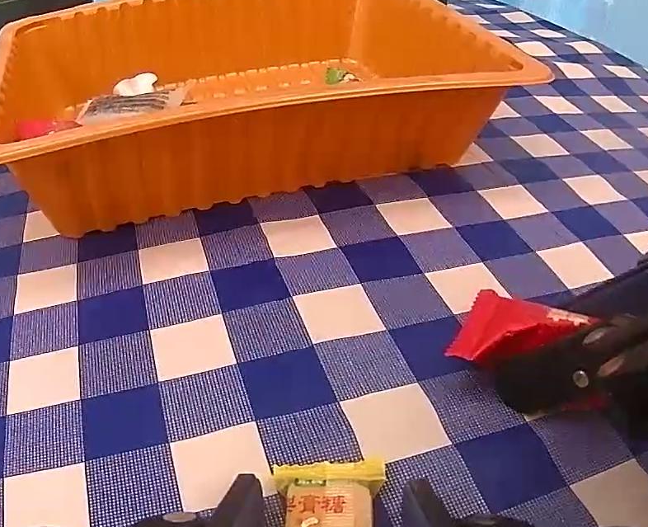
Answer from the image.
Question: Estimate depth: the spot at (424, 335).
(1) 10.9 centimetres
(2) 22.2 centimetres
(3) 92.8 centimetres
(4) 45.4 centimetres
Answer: (2) 22.2 centimetres

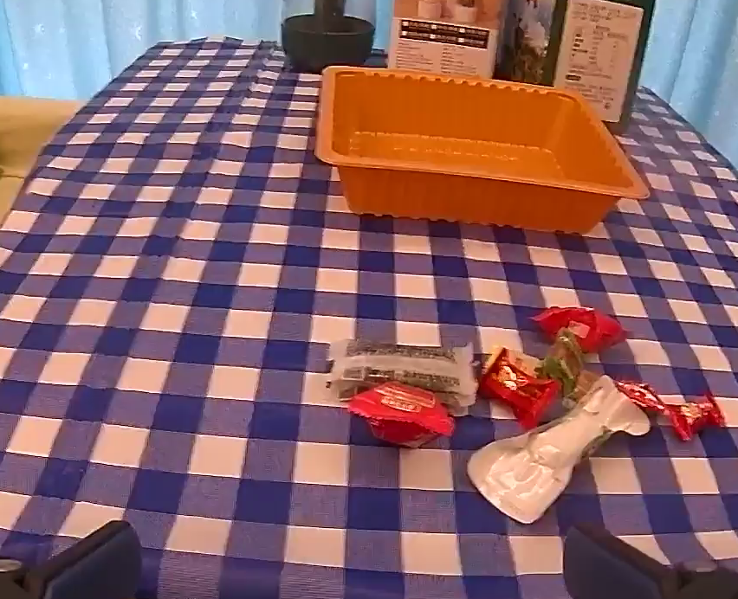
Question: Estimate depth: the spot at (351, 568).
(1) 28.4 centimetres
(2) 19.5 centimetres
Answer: (1) 28.4 centimetres

